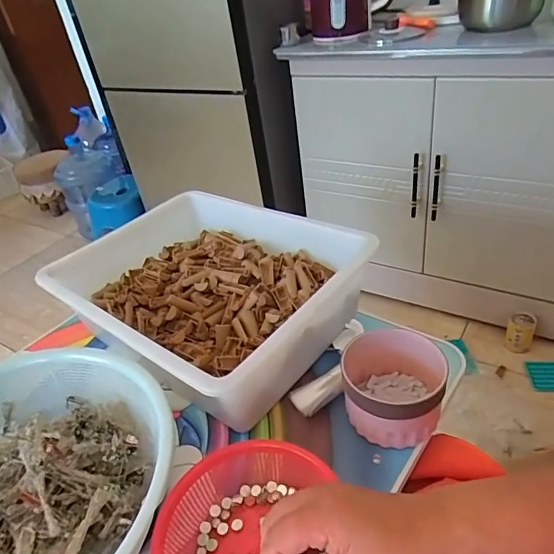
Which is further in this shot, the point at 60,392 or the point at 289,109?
the point at 289,109

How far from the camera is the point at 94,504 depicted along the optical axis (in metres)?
0.42

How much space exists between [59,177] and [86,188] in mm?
107

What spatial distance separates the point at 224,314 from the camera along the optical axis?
62.2 centimetres

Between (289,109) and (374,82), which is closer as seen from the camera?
(374,82)

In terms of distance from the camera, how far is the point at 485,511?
0.32m

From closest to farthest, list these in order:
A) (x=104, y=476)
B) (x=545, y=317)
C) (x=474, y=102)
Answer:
(x=104, y=476) → (x=474, y=102) → (x=545, y=317)

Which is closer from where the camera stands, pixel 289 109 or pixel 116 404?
pixel 116 404

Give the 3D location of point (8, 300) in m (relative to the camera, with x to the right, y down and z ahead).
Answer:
(-0.991, 0.085, 1.690)

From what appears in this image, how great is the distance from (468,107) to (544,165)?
204mm

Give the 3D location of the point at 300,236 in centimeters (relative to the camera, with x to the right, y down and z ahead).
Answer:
(3.5, -6.1, 69.8)

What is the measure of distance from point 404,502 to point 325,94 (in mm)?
1049

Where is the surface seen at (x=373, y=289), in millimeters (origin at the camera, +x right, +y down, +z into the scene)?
(300, 40, 1419)

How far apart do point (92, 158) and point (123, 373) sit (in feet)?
5.34

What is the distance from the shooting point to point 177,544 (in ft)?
1.47

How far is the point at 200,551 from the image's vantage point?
0.44 metres

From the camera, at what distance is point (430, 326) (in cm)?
138.4

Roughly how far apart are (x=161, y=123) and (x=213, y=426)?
100.7 cm

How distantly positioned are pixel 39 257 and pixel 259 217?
1.53 meters

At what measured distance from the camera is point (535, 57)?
2.798 ft

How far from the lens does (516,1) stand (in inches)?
35.14

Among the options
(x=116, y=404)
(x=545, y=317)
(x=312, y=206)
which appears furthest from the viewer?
(x=312, y=206)

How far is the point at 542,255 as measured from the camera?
1082mm
